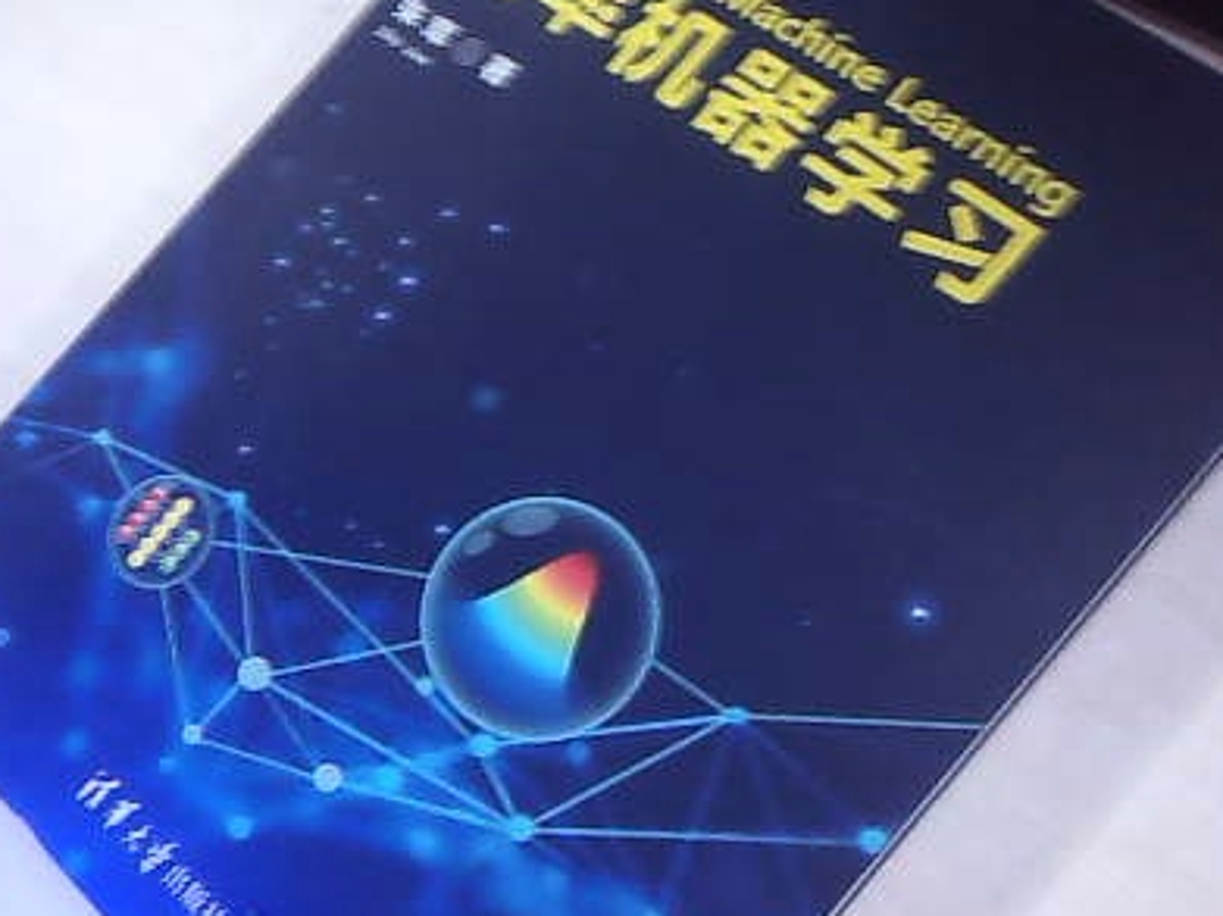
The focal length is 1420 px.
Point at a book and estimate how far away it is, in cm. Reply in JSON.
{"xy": [527, 545], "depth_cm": 28.1}
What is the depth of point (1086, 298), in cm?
26.7
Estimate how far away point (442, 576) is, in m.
0.283
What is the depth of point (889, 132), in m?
0.284
